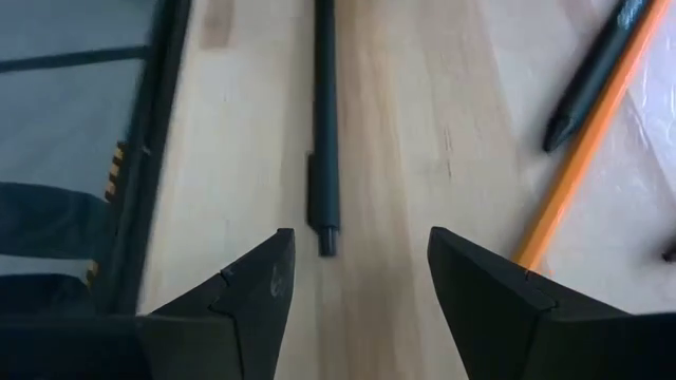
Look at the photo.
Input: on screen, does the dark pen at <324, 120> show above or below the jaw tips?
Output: Above
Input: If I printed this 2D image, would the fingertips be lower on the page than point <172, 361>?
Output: No
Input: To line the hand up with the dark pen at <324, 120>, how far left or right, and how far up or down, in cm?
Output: left 1.6 and up 3.3
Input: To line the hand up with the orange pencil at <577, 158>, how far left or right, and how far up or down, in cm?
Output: right 7.4 and up 2.4
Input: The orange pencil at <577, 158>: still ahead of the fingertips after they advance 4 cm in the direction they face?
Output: No
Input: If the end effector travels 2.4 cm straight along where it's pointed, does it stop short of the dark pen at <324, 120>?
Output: Yes
